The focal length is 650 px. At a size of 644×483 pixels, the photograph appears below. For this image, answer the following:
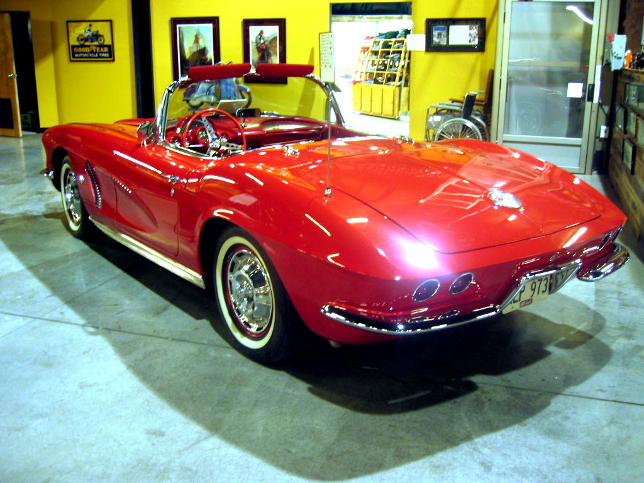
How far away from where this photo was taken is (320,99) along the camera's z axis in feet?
13.4

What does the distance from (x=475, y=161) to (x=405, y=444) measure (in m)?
1.45

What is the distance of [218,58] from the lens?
9.91 metres

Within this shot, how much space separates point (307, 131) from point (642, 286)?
2.13 m

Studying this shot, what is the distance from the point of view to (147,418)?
7.87 ft

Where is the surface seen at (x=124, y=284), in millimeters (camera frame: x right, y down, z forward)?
(-1163, 253, 3834)

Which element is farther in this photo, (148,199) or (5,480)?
(148,199)

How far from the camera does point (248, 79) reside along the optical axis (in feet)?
12.9

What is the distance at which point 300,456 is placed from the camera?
2.17m

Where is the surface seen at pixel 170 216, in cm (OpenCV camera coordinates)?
(-73, -12, 316)

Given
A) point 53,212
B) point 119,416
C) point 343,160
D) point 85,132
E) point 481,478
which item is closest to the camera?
point 481,478

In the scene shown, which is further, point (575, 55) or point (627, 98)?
point (575, 55)

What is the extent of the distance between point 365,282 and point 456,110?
604 centimetres

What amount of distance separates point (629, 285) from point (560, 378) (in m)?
1.37

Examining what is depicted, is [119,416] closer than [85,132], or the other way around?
[119,416]

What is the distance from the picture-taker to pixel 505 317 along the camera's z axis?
330 centimetres

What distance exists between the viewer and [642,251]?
4352 millimetres

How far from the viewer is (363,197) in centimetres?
249

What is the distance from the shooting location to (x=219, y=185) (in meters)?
2.82

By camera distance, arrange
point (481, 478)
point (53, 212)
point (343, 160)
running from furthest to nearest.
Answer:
point (53, 212), point (343, 160), point (481, 478)

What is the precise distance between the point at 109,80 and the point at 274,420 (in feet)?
32.0

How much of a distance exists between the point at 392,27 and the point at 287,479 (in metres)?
16.9

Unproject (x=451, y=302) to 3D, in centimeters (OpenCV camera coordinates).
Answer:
(45, 21, 226)
